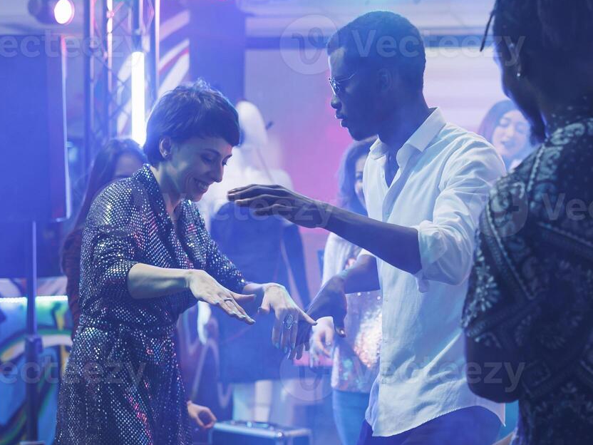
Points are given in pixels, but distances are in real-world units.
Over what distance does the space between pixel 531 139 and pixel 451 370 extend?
0.84 m

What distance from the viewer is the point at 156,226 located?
254cm

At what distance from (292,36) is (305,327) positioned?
28.1ft

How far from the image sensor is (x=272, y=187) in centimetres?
189

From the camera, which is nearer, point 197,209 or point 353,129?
point 353,129

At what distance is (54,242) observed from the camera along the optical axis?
513 centimetres

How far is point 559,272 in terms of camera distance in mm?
1203

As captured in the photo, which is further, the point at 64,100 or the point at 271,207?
the point at 64,100

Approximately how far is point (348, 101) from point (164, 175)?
641mm

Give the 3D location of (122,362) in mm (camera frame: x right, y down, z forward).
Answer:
(-449, 363, 2383)

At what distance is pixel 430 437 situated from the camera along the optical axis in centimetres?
209

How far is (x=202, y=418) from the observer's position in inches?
116

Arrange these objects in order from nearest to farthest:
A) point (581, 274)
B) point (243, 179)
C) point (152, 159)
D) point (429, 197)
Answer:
point (581, 274), point (429, 197), point (152, 159), point (243, 179)

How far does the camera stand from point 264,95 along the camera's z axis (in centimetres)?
1081

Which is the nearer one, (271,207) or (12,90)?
(271,207)

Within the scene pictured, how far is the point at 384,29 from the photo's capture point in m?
2.27

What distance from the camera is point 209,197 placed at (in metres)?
7.36

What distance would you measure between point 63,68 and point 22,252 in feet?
2.86

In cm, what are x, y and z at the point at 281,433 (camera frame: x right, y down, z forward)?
(-7, 107, 459)

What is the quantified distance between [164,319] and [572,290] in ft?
4.82

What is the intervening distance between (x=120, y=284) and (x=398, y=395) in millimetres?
774

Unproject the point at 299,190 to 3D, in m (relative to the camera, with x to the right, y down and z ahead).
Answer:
(0.04, -0.36, 10.20)

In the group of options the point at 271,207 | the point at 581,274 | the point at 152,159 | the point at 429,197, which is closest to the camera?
the point at 581,274
